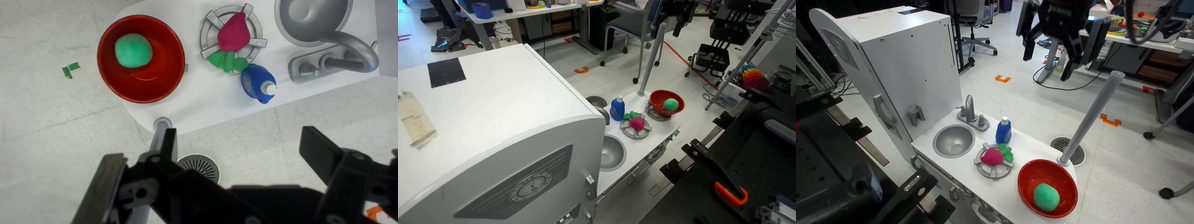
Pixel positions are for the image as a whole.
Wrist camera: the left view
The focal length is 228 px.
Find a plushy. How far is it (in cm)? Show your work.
Pixel: (133, 51)
Endpoints: (115, 54), (151, 46)
Span in the image = √((151 - 115)² + (54 - 46)²) = 37 px
Actual span ≈ 6.5 cm
Depth = focal length × actual span / span in the image = 228 × 6.5 / 37 = 40.1 cm
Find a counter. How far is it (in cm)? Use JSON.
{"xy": [205, 97], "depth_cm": 50.7}
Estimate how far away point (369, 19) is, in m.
0.478
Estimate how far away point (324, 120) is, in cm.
100.9
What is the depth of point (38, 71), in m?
0.923
